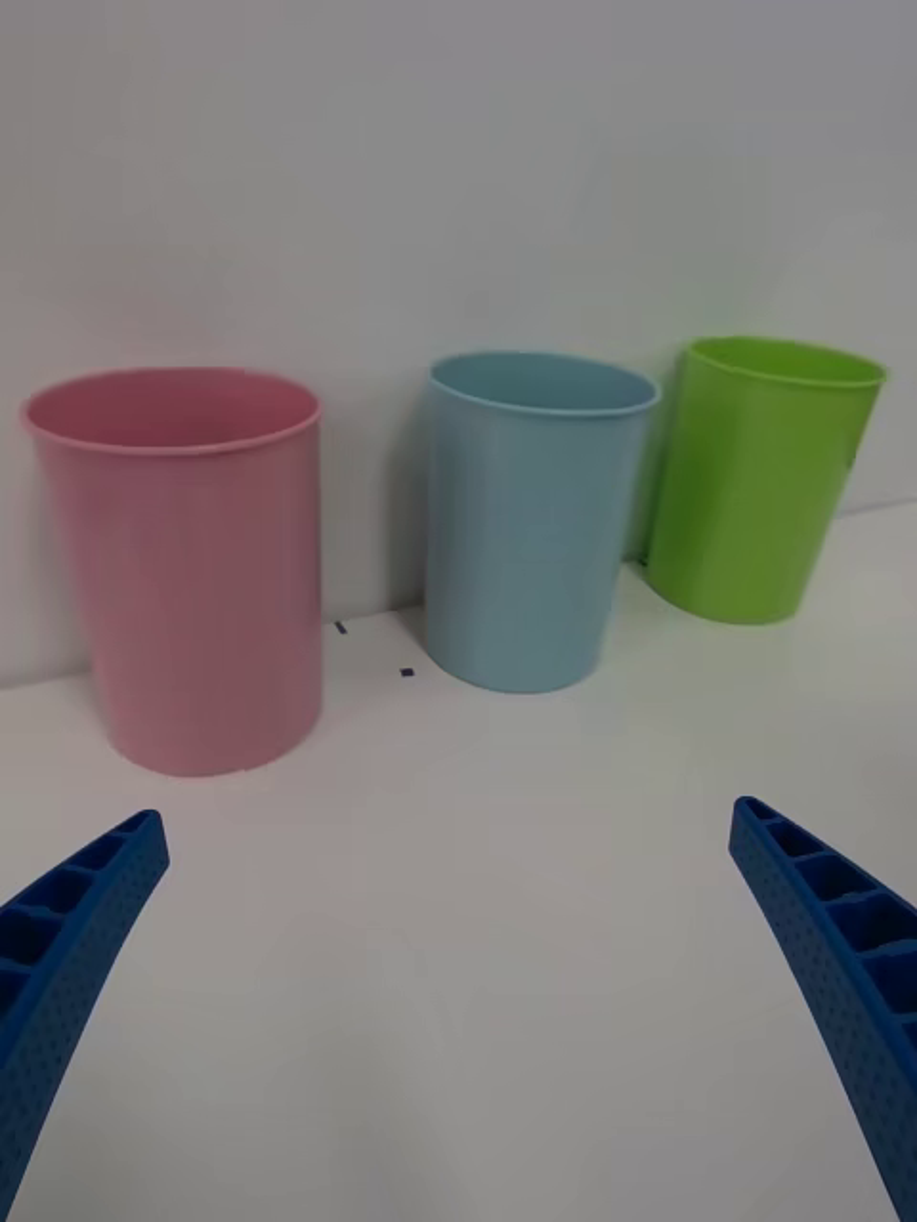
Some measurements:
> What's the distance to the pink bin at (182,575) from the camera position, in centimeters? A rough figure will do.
approximately 41 centimeters
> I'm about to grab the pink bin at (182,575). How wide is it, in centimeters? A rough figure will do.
approximately 14 centimeters
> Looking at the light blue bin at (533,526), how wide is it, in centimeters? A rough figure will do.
approximately 15 centimeters
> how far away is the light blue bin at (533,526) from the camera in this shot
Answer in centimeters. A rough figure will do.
approximately 51 centimeters
